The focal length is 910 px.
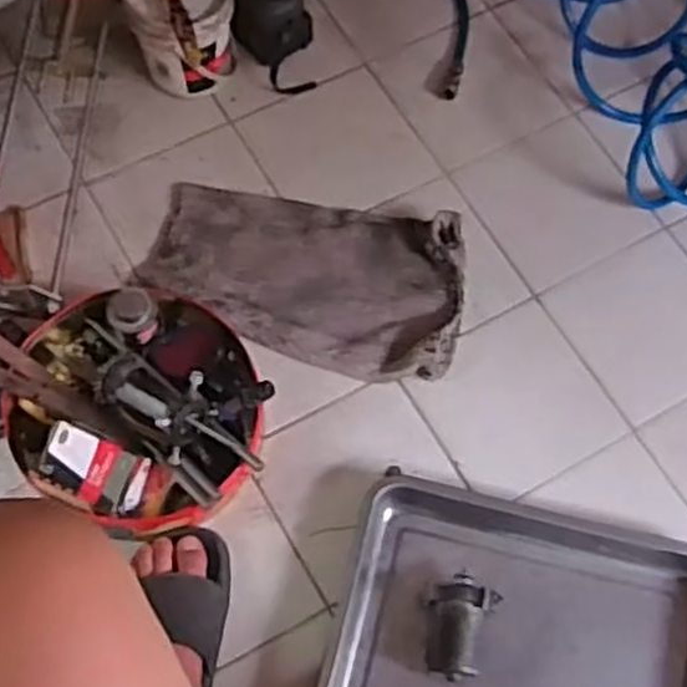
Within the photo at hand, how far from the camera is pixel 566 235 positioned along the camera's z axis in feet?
3.65

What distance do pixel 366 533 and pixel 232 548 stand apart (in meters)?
0.14

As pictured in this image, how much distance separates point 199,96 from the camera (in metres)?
1.18

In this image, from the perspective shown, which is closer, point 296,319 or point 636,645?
point 636,645

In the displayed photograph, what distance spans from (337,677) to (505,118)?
0.72 metres

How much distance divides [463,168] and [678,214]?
0.27 m

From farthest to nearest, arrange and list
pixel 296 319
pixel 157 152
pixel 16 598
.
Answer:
pixel 157 152, pixel 296 319, pixel 16 598

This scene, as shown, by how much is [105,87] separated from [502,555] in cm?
74.8

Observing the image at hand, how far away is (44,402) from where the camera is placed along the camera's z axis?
93.8cm

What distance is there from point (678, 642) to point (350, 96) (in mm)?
766

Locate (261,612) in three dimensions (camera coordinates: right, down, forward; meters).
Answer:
(-0.082, 0.276, 0.909)

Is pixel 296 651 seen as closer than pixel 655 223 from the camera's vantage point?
Yes

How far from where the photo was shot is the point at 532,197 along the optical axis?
1127 mm

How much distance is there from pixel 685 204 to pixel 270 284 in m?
0.51

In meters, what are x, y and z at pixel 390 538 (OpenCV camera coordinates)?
(0.050, 0.207, 0.943)

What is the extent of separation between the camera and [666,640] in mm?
913

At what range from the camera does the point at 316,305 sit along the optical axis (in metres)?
1.05

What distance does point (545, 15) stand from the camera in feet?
4.16

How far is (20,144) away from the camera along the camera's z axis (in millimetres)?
1146

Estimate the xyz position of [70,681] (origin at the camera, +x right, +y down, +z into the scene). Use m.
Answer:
(-0.129, 0.160, 0.420)

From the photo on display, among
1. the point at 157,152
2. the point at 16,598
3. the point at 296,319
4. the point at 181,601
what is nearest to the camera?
the point at 16,598

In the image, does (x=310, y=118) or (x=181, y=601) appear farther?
(x=310, y=118)

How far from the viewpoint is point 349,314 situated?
1.05 meters
